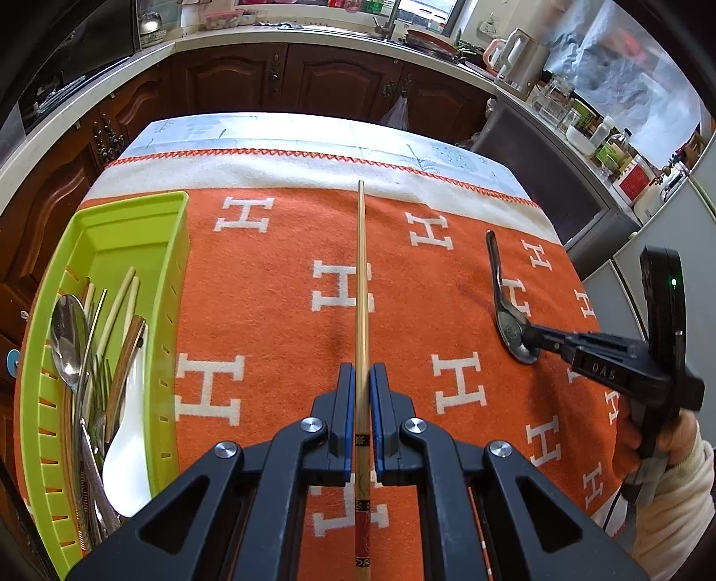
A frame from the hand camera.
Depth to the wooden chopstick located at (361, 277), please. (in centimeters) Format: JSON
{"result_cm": 14.5}

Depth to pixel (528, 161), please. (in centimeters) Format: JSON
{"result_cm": 65.6}

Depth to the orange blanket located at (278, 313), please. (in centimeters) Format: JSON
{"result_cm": 18.4}

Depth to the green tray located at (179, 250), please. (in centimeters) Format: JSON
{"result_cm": 16.0}

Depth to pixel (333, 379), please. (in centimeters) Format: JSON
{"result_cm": 17.1}

